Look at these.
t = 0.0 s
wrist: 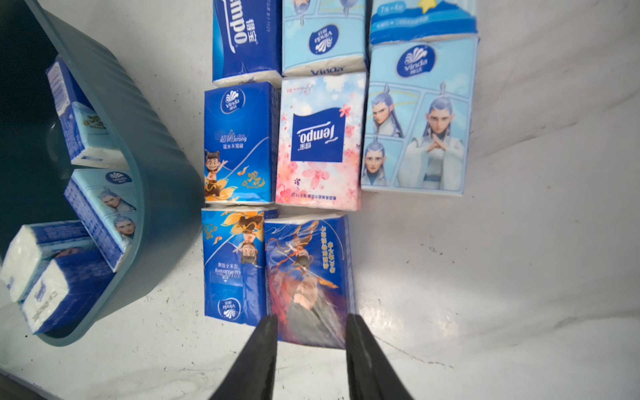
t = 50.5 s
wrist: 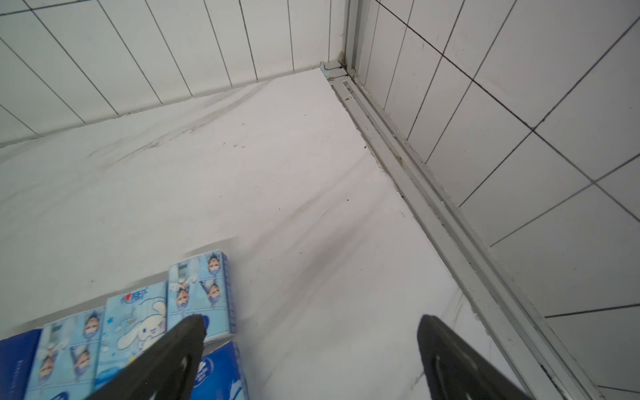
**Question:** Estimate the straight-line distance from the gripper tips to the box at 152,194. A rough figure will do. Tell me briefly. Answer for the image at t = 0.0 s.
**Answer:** It measures 0.12 m.

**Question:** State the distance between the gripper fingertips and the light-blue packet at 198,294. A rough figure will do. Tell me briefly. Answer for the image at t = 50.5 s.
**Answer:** I estimate 0.15 m.

